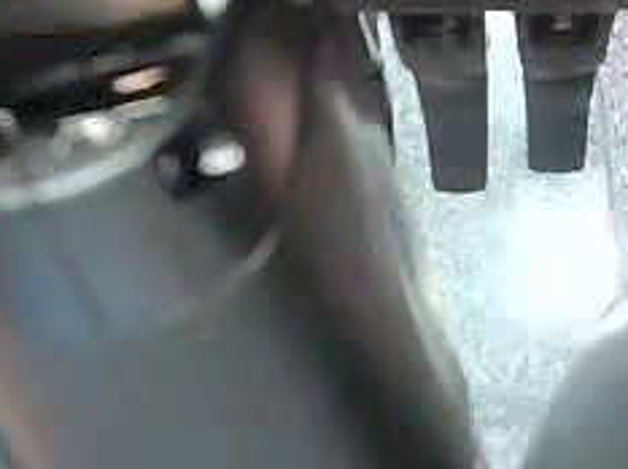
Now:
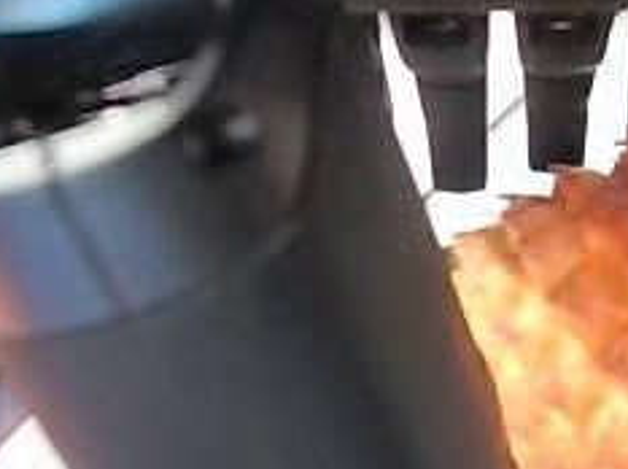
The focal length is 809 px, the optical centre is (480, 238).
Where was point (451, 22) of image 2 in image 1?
on the gripper
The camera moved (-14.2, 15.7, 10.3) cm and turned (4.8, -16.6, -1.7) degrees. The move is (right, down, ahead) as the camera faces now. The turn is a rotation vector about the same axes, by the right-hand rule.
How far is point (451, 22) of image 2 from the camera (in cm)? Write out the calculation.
Match in image 1: it moves with the camera, so can't triangulate
Depth ≈ 11.7 cm
